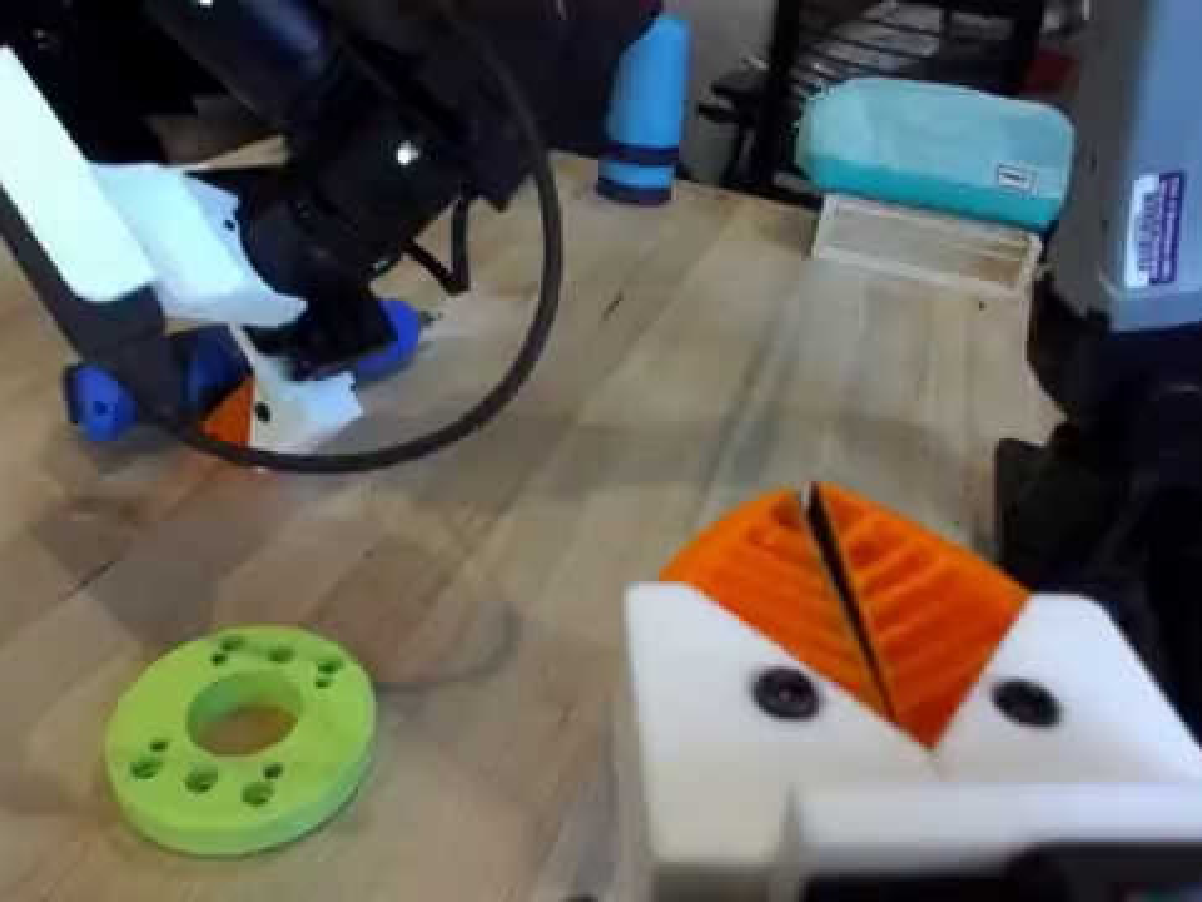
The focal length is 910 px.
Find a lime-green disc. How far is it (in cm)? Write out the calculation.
Location: (211, 803)
Edges: (106, 741), (371, 741)
Size in pixels = 371 − 106 = 265 px
Actual size ≈ 8.7 cm
Distance = focal length × actual size ÷ size in pixels = 910 × 8.7 ÷ 265 = 29.9 cm
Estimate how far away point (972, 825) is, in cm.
8.7
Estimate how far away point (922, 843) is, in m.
0.086
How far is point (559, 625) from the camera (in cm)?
40.3
